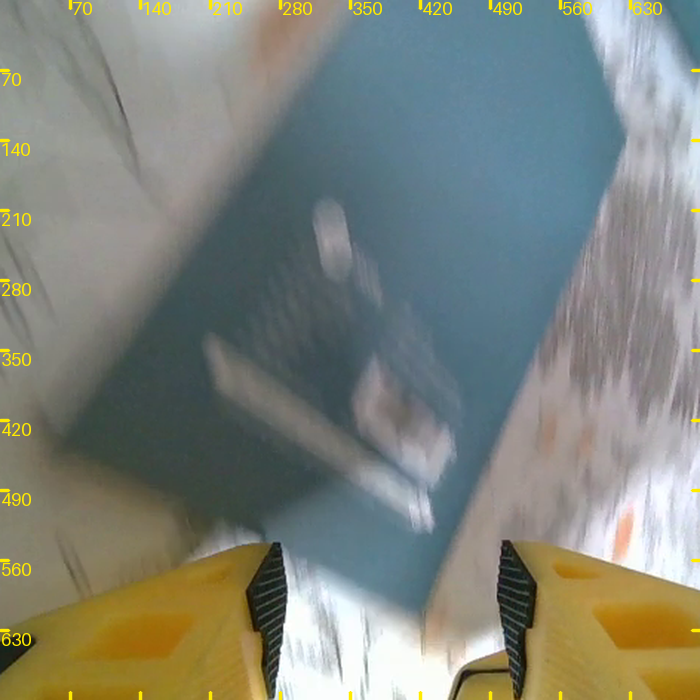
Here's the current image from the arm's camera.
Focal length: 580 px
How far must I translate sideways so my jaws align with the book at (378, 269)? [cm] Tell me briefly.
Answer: 0.3cm to the left or so.
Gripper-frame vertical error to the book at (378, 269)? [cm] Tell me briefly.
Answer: Should be 3.5cm up.
